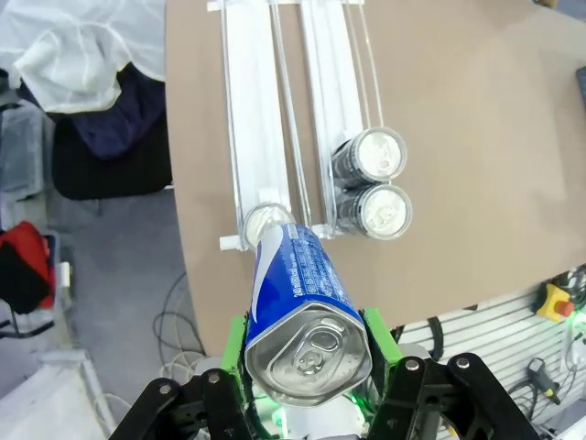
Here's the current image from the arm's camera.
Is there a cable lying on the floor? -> Yes, a dark cable is lying on the grey floor.
Say the depth of pixel (539, 357). (in cm) -> 66.5 cm
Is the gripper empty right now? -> No, it is holding something.
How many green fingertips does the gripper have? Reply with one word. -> Two
Distance of pixel (7, 181) from the lens in cm? -> 109.3 cm
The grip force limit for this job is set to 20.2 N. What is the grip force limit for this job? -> 20.2 N
how far is it pixel (539, 357) to the spot seen at (252, 118)
(in cm) -> 90.0 cm
